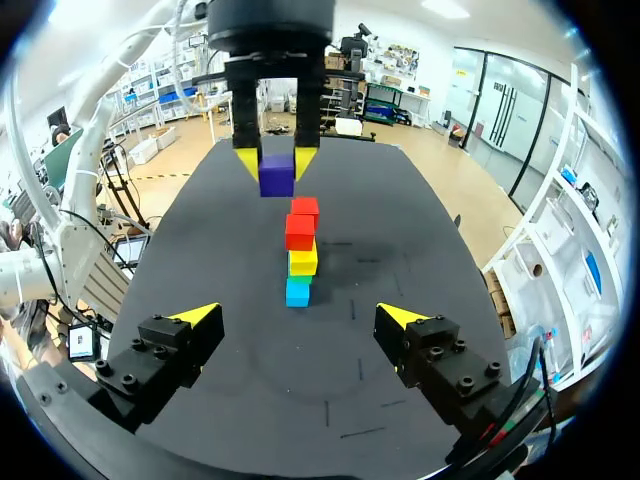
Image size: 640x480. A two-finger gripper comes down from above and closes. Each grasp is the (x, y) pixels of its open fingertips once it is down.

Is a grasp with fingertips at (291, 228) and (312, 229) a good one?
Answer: No

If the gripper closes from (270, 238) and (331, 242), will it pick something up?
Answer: Yes

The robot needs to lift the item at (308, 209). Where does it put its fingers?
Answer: [[277, 241], [324, 243]]

